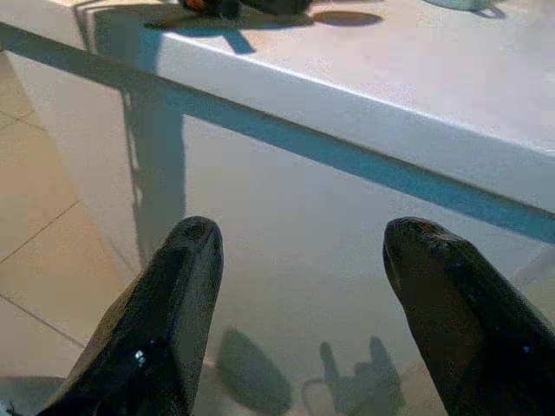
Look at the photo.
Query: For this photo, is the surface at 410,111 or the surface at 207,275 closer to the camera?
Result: I'd say the surface at 207,275.
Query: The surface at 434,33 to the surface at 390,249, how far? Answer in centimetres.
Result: About 26.8 centimetres, straight-line.
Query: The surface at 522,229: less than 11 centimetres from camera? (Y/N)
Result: N
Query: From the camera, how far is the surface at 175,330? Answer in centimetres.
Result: It's roughly 6.1 centimetres from the lens.
